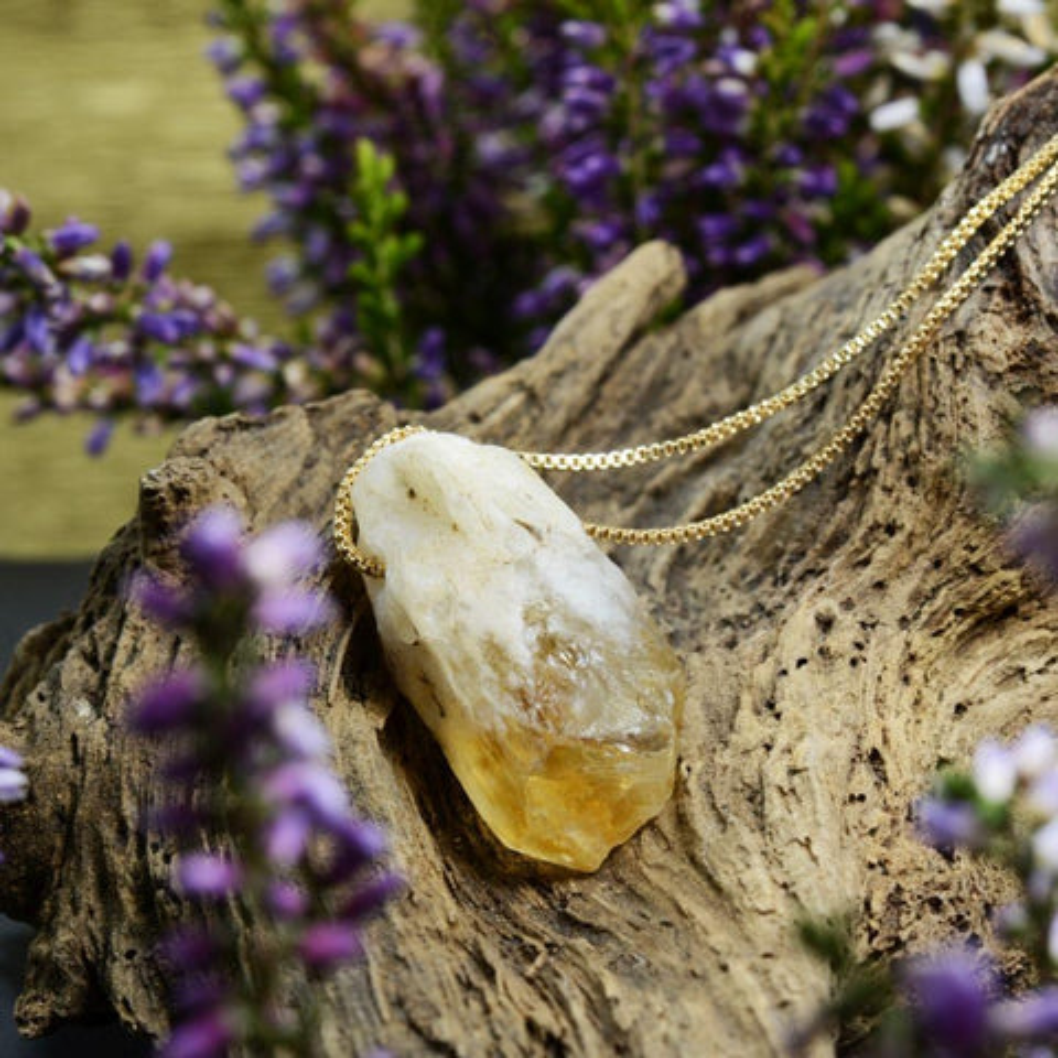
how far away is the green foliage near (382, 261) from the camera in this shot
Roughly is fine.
0.24 m.
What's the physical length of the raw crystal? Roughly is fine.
0.03 m.
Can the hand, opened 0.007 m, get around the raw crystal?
No.
